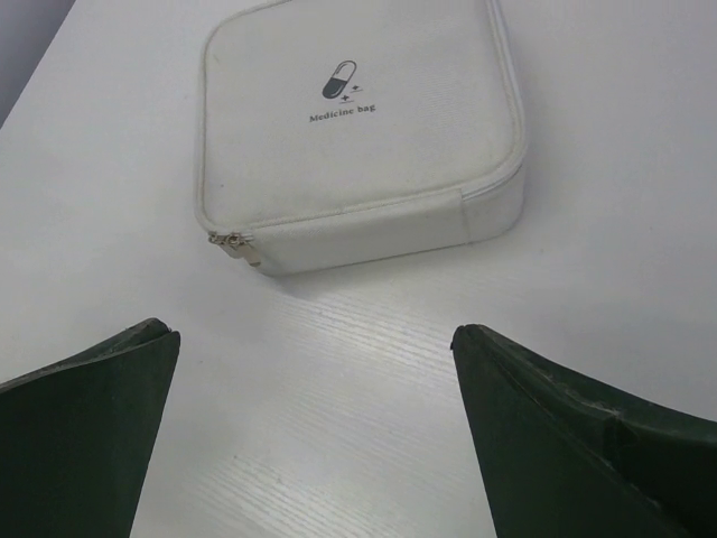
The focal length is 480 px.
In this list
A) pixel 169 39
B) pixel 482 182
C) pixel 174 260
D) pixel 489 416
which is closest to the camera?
pixel 489 416

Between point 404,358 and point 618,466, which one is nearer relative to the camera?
point 618,466

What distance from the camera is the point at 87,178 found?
52.4 cm

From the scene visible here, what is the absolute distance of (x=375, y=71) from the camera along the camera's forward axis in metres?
0.365

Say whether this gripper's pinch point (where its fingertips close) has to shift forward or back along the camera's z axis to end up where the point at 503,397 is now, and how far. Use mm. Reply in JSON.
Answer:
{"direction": "back", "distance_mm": 38}

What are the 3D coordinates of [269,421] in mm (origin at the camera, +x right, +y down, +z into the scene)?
(-75, 129, 397)

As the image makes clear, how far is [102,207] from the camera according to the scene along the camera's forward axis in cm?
50.5

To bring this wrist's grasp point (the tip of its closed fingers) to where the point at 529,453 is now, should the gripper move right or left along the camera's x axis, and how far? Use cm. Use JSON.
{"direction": "right", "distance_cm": 4.7}

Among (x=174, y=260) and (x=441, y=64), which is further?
(x=174, y=260)

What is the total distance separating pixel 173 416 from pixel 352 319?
0.606 ft

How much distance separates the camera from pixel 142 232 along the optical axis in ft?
1.583

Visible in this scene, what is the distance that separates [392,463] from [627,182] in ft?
0.937

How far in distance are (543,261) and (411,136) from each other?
145 millimetres

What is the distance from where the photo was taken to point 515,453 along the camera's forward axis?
0.104 m

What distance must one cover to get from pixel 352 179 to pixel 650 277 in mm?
230

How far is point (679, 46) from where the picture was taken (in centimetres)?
41.3

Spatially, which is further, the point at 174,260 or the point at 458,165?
the point at 174,260

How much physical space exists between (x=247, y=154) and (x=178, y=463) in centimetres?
27.0

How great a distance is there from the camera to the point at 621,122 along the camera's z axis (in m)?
0.404

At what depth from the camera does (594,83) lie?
1.373 feet

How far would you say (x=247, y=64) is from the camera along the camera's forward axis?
0.399m

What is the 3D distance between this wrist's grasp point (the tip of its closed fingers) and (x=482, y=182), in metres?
0.207

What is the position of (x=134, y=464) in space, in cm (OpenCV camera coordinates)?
(-5.4, 4.8, 11.2)

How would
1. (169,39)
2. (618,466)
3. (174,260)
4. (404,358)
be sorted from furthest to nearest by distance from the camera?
(169,39) > (174,260) > (404,358) > (618,466)

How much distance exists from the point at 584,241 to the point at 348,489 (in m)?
0.264

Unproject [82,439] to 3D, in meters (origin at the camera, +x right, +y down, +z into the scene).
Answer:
(-0.052, 0.033, 0.087)

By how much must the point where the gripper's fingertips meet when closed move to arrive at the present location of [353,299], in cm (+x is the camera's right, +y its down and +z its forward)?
(0.8, 0.7, 26.2)
